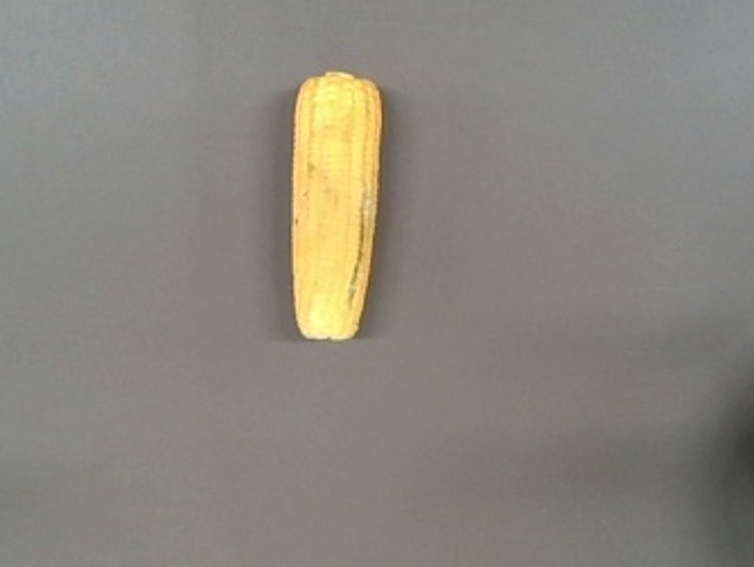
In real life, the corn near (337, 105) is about 153 millimeters long.
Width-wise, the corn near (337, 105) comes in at 47 millimeters.
